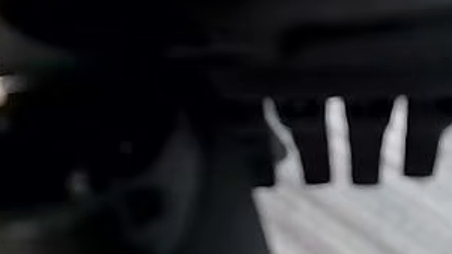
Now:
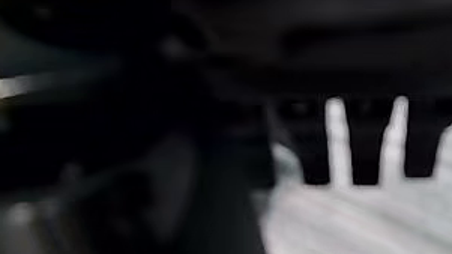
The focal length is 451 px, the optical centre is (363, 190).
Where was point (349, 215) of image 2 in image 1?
[308, 214]
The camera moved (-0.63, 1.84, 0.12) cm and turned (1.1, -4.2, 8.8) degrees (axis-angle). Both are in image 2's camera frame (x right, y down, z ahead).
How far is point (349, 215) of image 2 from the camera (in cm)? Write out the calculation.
Same point in image 1: (308, 214)
Lens distortion: small
With the camera's turn undone = (308, 214) rotated by (-1.1, 4.2, -8.8) degrees = (346, 228)
Parallax in y = 228 - 215 = 13 px
Pixels from centre = 228 - 190 = 38 px
Depth = (focal length * move down - pixels from centre * move ahead) / parallax = (451 * 1.84 - 38 * 0.12) / 13 = (829.84 - 4.56) / 13 = 825.28 / 13 = 63.5 cm
